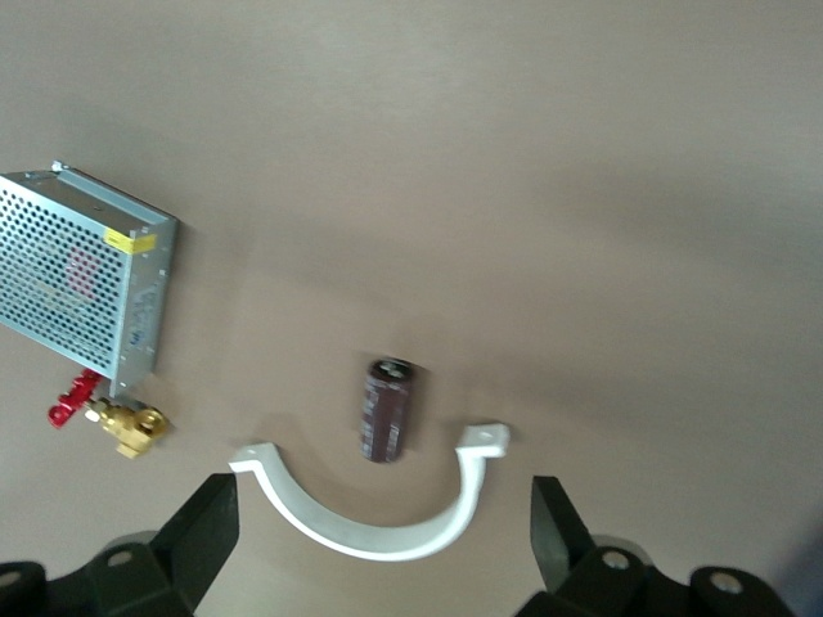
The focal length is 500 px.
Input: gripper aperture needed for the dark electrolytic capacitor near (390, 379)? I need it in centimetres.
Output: around 2.7 centimetres
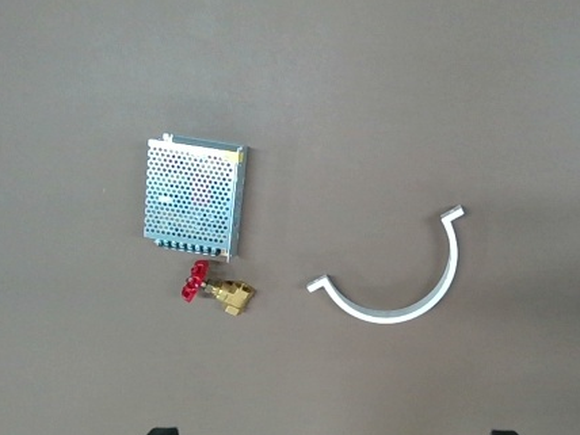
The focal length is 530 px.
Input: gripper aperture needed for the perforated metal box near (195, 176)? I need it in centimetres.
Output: around 10.4 centimetres
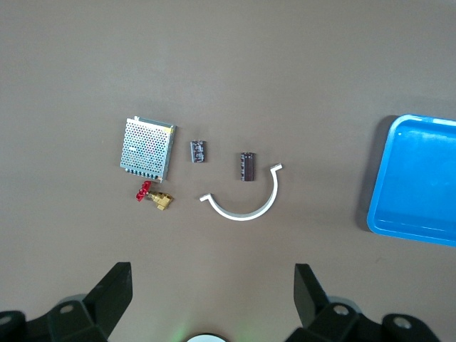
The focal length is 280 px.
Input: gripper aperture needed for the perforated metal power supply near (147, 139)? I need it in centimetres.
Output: around 10.4 centimetres
